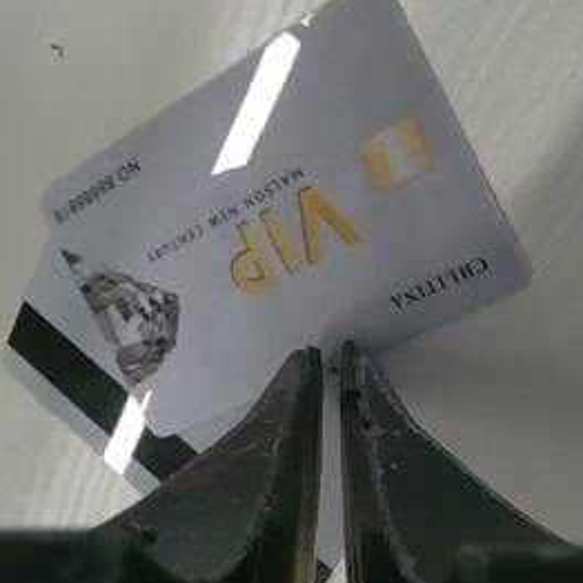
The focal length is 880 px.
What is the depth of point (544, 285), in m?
0.132
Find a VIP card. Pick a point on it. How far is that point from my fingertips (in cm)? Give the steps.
Where the fingertips would meet: at (331, 368), depth ≈ 14.9 cm
VIP card: at (305, 203), depth ≈ 14.7 cm
Ahead = object depth − fingertip depth = 14.7 − 14.9 = -0.2 cm
Right of the fingertips ≈ -0.4 cm
Down from the fingertips ≈ -2.8 cm
Straight-line distance = √(ahead² + right² + down²) = √((-0.2)² + (-0.4)² + (-2.8)²) = 2.8 cm
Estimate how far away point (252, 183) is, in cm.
15.1
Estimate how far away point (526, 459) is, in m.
0.140
